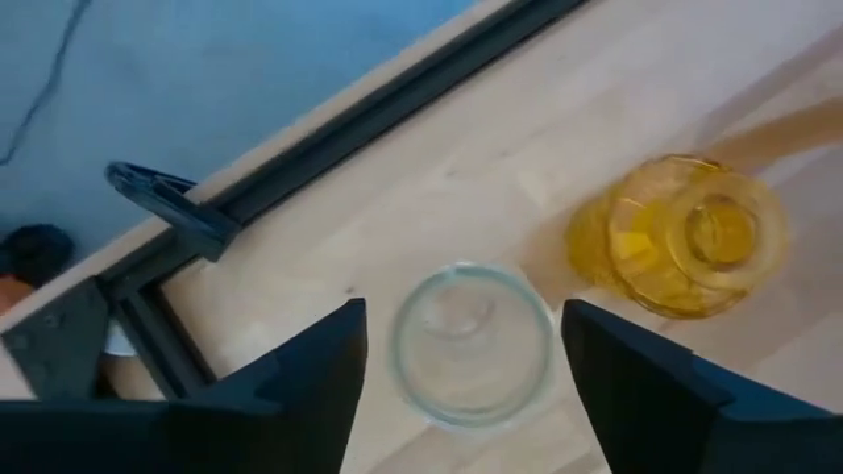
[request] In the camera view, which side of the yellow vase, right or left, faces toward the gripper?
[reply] Left.
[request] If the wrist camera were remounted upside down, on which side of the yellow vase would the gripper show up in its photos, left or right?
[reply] Right.
